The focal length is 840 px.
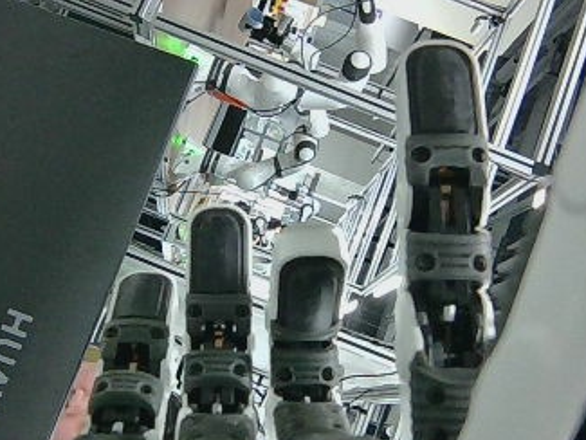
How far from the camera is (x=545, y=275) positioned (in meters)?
0.089

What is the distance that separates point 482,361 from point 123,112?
0.478 metres

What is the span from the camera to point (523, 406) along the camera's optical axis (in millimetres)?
86

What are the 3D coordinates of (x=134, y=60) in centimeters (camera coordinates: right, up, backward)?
(-11.6, 11.6, -60.6)

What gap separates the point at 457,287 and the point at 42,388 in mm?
456

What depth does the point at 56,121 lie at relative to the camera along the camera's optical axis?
0.594m

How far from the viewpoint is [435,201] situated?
0.188 m

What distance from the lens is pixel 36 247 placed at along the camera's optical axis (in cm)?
57.7

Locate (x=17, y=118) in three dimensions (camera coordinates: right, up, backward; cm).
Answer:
(-19.9, 7.3, -59.3)

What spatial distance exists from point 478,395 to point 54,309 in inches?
20.25

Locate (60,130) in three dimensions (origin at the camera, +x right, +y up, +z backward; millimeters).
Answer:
(-167, 64, -593)

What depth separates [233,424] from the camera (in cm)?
18.9

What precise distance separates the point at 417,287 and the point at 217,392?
0.242ft

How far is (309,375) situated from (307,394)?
1.9 centimetres

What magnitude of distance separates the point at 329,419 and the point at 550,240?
5.26 inches

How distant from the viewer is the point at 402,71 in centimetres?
19.1

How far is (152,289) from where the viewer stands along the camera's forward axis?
0.220m

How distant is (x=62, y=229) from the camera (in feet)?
1.906
